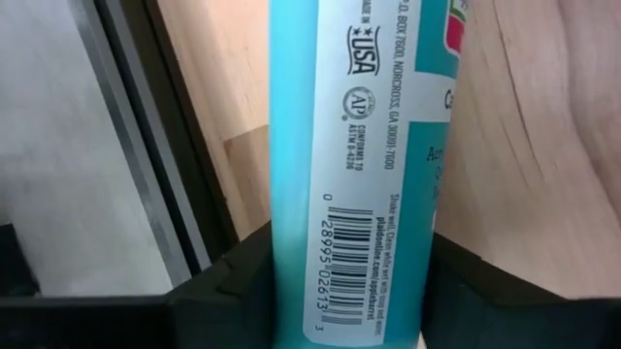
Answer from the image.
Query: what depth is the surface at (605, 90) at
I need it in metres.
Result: About 0.078 metres from the camera.
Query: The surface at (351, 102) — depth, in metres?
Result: 0.062 metres.
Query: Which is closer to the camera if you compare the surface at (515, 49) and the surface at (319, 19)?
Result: The surface at (319, 19) is nearer the lens.
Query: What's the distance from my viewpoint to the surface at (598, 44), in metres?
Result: Somewhere near 0.077 metres.
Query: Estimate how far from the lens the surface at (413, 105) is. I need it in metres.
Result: I'd say 0.063 metres.
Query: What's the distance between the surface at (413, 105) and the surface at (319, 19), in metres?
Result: Somewhere around 0.025 metres.
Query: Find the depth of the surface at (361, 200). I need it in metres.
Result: Looks like 0.067 metres.
